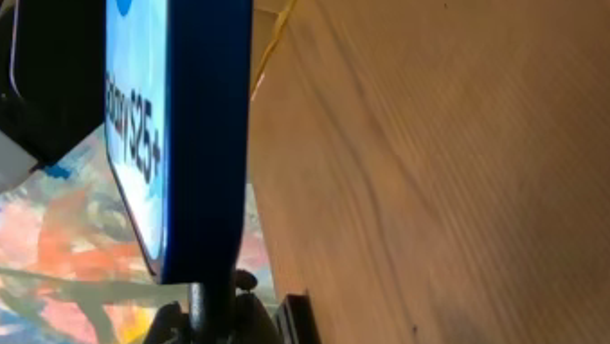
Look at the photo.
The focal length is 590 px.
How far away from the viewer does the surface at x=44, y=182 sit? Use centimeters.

93.7 centimeters or so.

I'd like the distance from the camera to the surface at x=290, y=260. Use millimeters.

It's roughly 680 millimeters from the lens.

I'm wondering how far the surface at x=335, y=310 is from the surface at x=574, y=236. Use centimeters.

Estimated: 26.6 centimeters.

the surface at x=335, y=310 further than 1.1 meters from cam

no

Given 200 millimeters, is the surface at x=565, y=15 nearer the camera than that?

no

